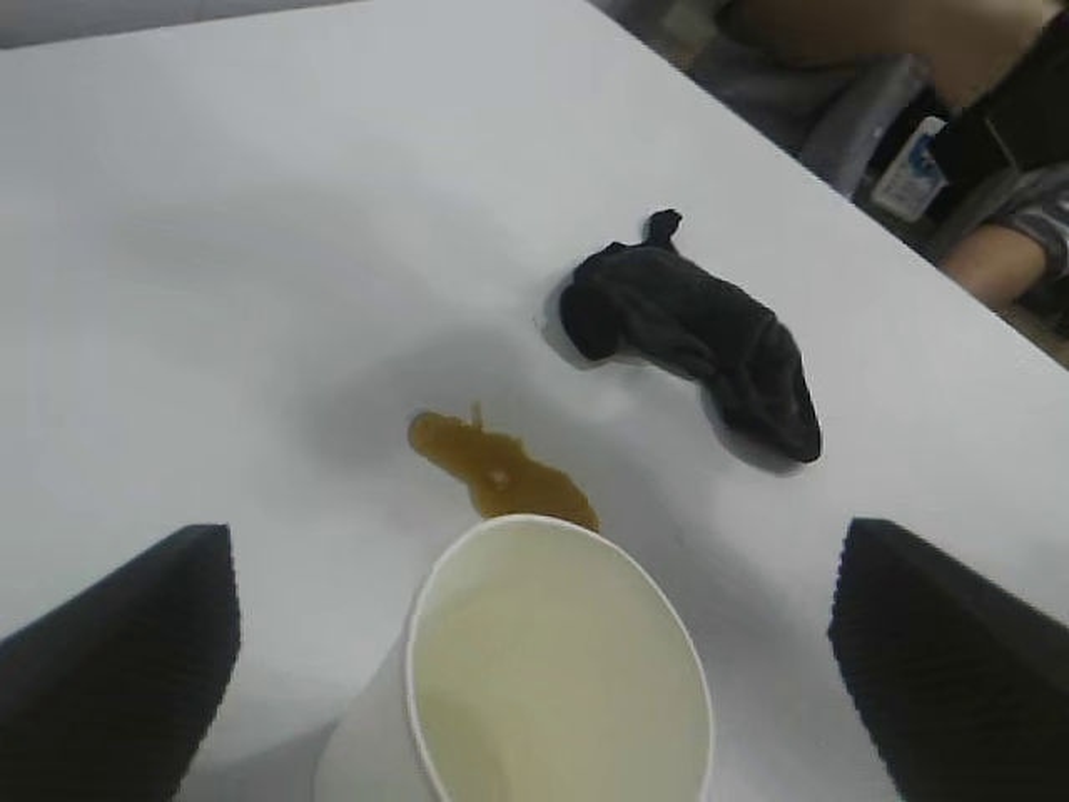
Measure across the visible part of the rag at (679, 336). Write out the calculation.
Real size ≈ 13.8 cm
Edges: (599, 253), (802, 463)
Size in pixels = √((802 - 599)² + (463 - 253)²) = 292 px
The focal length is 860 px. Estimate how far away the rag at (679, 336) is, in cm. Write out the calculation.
Depth = focal length × real size / size in pixels = 860 × 13.8 / 292 = 40.6 cm
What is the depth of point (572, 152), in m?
0.515
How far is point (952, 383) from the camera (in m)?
0.558
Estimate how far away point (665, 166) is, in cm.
56.7
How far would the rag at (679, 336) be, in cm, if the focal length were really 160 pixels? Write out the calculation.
Depth = focal length × real size / size in pixels = 160 × 13.8 / 292 = 7.6 cm
